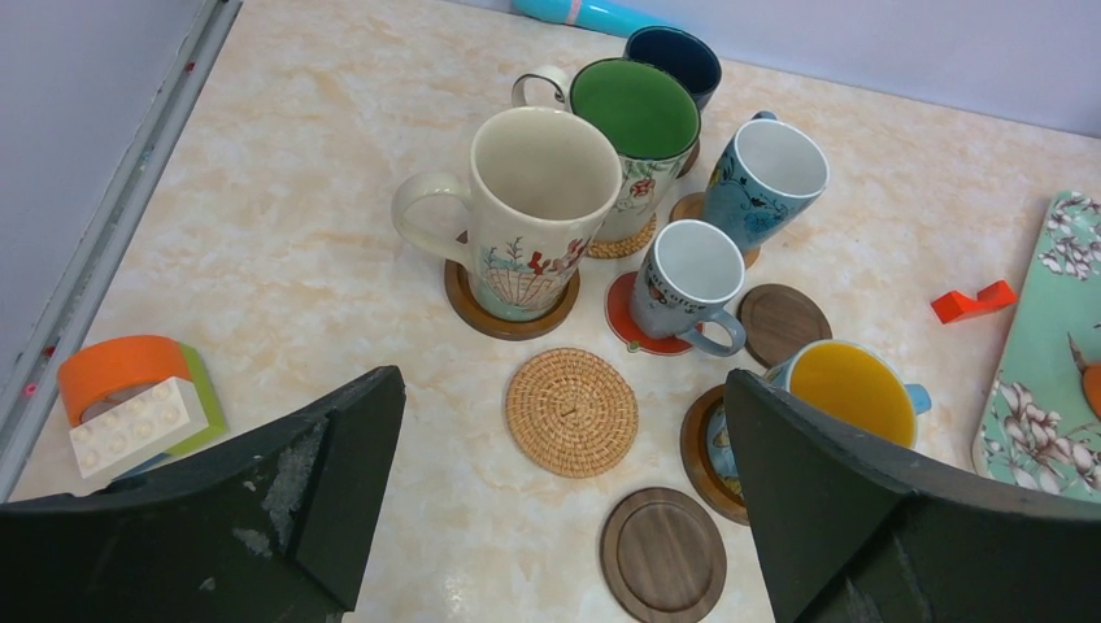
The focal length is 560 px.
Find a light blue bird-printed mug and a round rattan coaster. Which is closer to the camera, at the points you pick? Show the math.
Light blue bird-printed mug: pixel (782, 156), depth ≈ 47.0 cm
Round rattan coaster: pixel (571, 408), depth ≈ 41.6 cm
Comparison: 41.6 < 47.0
Closer: round rattan coaster
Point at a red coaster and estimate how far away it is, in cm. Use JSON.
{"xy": [617, 304], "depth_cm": 46.8}
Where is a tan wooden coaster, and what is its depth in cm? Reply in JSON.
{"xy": [662, 552], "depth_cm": 38.1}
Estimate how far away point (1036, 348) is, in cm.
54.5
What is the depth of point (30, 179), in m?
0.391
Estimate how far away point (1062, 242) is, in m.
0.630
